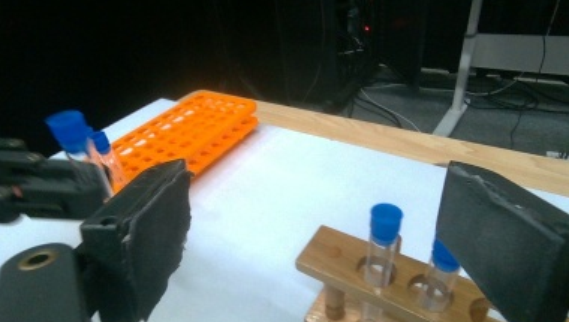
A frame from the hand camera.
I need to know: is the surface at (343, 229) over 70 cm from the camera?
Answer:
Nope
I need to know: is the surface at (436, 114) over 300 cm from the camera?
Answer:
Nope
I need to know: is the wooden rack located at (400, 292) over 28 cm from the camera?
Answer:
Nope
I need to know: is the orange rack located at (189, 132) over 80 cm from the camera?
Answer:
Nope
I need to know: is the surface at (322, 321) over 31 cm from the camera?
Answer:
Nope
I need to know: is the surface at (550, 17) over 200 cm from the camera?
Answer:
Nope
